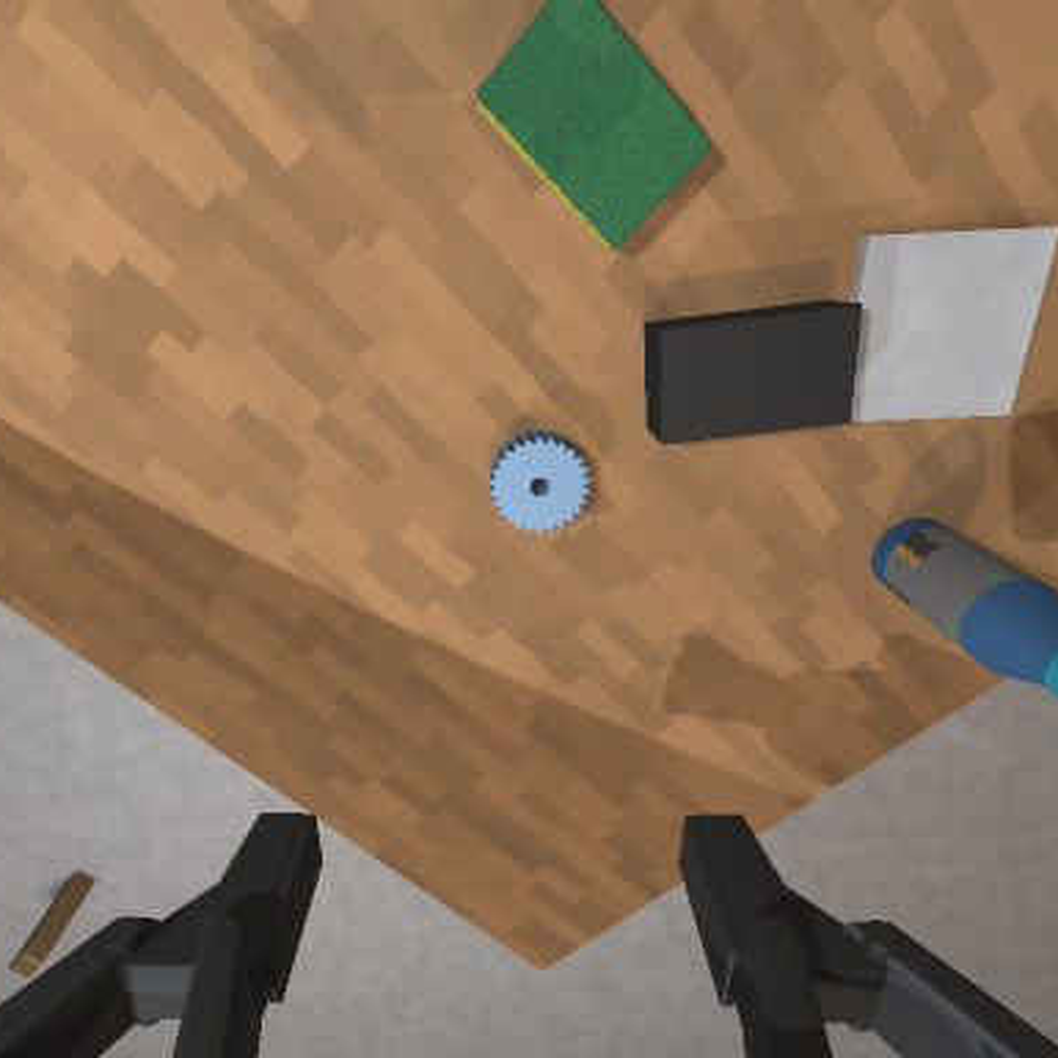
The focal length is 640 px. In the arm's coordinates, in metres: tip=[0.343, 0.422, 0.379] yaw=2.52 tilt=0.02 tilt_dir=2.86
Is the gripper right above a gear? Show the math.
Gear: pixel (538, 497)
Going straight down, the gripper lands at: (491, 447)
Error right in the picture ≈ 0.026 m
Error up in the picture ≈ -0.024 m
Picture right, in the arm's axes = (cos(yaw), sin(yaw)) = (cos(2.52), sin(2.52)) = (-0.813, 0.582)
Picture up, in the arm's axes = (-sin(yaw), cos(yaw)) = (-0.582, -0.813)
Move = error right · picture right + error up · picture up = 0.026 · (-0.813, 0.582) + (-0.024) · (-0.582, -0.813) = (-0.007, 0.035) m
Target = tip + move = (0.343, 0.422) + (-0.007, 0.035) = (0.336, 0.457) m
Distance to move = √((-0.007)² + 0.035²) = 0.036 m
Lined up (within 0.02 m)? 0.036 ≥ 0.02, so no
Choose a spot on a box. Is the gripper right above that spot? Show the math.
Box: pixel (750, 370)
Going straight down, the gripper lands at: (491, 447)
Error right in the picture ≈ 0.132 m
Error up in the picture ≈ 0.049 m
Picture right, in the arm's axes = (cos(yaw), sin(yaw)) = (cos(2.52), sin(2.52)) = (-0.813, 0.582)
Picture up, in the arm's axes = (-sin(yaw), cos(yaw)) = (-0.582, -0.813)
Move = error right · picture right + error up · picture up = 0.132 · (-0.813, 0.582) + 0.049 · (-0.582, -0.813) = (-0.136, 0.037) m
Target = tip + move = (0.343, 0.422) + (-0.136, 0.037) = (0.207, 0.459) m
Distance to move = √((-0.136)² + 0.037²) = 0.141 m
Lined up (within 0.02 m)? 0.141 ≥ 0.02, so no
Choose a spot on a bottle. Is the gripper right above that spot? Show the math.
Bottle: pixel (1001, 615)
Going straight down, the gripper lands at: (491, 447)
Error right in the picture ≈ 0.248 m
Error up in the picture ≈ -0.061 m
Picture right, in the arm's axes = (cos(yaw), sin(yaw)) = (cos(2.52), sin(2.52)) = (-0.813, 0.582)
Picture up, in the arm's axes = (-sin(yaw), cos(yaw)) = (-0.582, -0.813)
Move = error right · picture right + error up · picture up = 0.248 · (-0.813, 0.582) + (-0.061) · (-0.582, -0.813) = (-0.166, 0.194) m
Target = tip + move = (0.343, 0.422) + (-0.166, 0.194) = (0.177, 0.616) m
Distance to move = √((-0.166)² + 0.194²) = 0.255 m
Lined up (within 0.02 m)? 0.255 ≥ 0.02, so no
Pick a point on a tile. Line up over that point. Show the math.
Tile: pixel (946, 320)
Going straight down, the gripper lands at: (491, 447)
Error right in the picture ≈ 0.247 m
Error up in the picture ≈ 0.069 m
Picture right, in the arm's axes = (cos(yaw), sin(yaw)) = (cos(2.52), sin(2.52)) = (-0.813, 0.582)
Picture up, in the arm's axes = (-sin(yaw), cos(yaw)) = (-0.582, -0.813)
Move = error right · picture right + error up · picture up = 0.247 · (-0.813, 0.582) + 0.069 · (-0.582, -0.813) = (-0.241, 0.088) m
Target = tip + move = (0.343, 0.422) + (-0.241, 0.088) = (0.102, 0.510) m
Distance to move = √((-0.241)² + 0.088²) = 0.257 m
Lined up before moving (within 0.02 m)? 0.257 ≥ 0.02, so no
